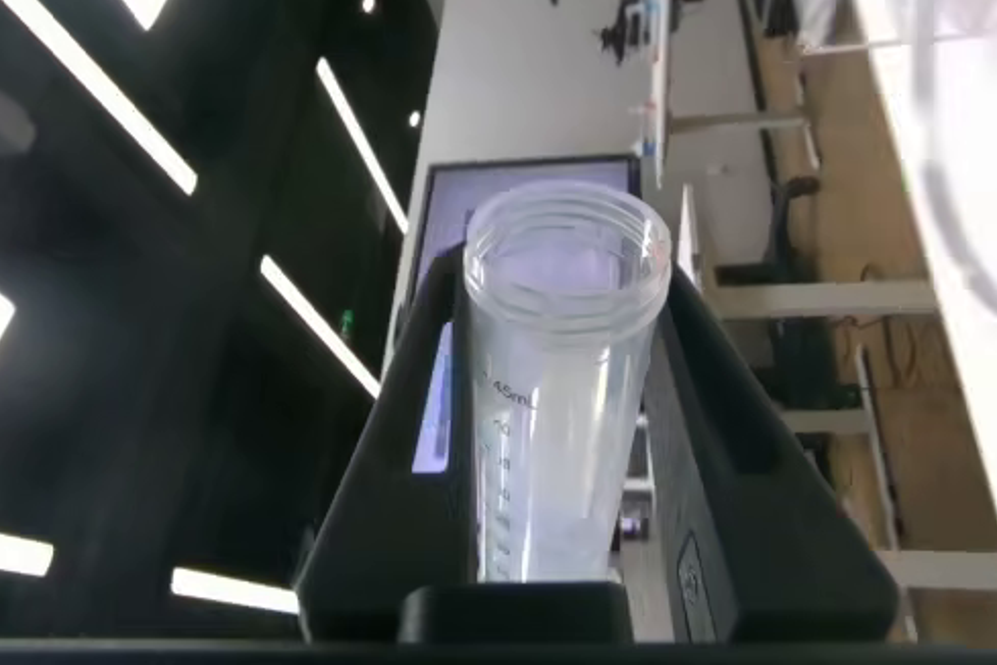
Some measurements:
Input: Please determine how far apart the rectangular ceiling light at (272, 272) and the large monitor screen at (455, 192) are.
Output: The distance is about 1.849 m.
